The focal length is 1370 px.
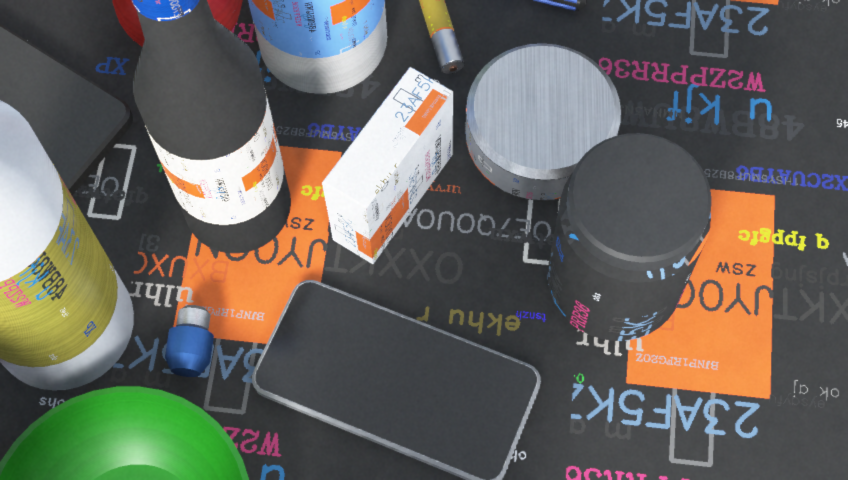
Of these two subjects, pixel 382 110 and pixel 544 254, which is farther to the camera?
pixel 544 254

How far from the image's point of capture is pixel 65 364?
0.697m

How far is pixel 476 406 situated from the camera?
71.4cm

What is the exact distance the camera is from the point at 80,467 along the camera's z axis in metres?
0.702

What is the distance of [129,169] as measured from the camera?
2.559ft

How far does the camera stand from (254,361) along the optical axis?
2.407 ft

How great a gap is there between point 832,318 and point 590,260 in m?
0.167

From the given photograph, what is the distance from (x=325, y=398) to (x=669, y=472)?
182 millimetres

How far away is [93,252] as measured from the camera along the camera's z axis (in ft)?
2.162

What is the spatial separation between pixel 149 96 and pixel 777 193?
35.6 centimetres

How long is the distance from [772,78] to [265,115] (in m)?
0.311

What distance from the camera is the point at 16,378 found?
73.2 cm

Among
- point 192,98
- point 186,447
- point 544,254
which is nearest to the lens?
point 192,98

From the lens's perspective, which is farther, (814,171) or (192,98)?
(814,171)

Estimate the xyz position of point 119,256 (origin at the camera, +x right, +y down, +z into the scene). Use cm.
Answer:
(-16.8, 0.9, 75.9)

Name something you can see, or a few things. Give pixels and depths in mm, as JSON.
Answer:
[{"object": "plug", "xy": [190, 342], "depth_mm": 714}, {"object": "jar", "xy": [628, 236], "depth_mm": 639}]

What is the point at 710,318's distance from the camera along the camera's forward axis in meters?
0.740

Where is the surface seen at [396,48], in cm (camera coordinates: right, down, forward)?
(-1.6, -11.3, 80.9)
